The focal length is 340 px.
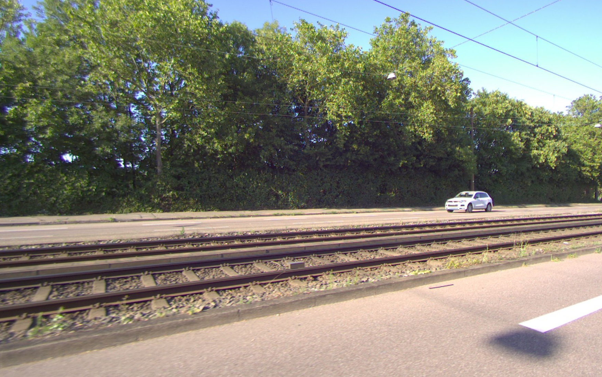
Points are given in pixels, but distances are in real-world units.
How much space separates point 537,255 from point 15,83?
25.6m

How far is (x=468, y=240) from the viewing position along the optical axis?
985cm

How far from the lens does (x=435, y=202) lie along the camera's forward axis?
124 ft

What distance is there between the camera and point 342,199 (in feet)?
101

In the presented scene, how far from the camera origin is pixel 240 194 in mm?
26221

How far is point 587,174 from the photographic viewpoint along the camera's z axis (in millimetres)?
54290

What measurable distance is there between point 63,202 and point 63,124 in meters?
4.61

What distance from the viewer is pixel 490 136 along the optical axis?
46223 mm

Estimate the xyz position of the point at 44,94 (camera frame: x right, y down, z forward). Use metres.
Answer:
(-18.25, -6.45, 24.73)

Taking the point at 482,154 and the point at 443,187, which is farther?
the point at 482,154

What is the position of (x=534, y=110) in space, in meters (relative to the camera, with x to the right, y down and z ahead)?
(33.20, -10.67, 46.92)

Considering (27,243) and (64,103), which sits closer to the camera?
(27,243)

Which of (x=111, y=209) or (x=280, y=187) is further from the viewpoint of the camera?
(x=280, y=187)

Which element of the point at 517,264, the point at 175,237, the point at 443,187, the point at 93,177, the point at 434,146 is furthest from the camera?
the point at 443,187

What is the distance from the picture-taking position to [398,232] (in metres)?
11.0

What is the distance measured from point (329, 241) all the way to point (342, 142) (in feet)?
80.6

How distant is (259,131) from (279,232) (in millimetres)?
16728

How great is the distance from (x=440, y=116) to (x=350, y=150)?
12324 mm

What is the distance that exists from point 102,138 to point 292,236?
1665 centimetres

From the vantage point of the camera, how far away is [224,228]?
12.7m

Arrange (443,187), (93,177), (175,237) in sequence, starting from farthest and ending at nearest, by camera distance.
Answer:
(443,187) > (93,177) > (175,237)

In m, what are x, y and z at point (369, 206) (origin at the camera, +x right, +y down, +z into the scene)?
(6.10, 1.55, 29.68)

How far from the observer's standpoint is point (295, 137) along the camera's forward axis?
31779 millimetres
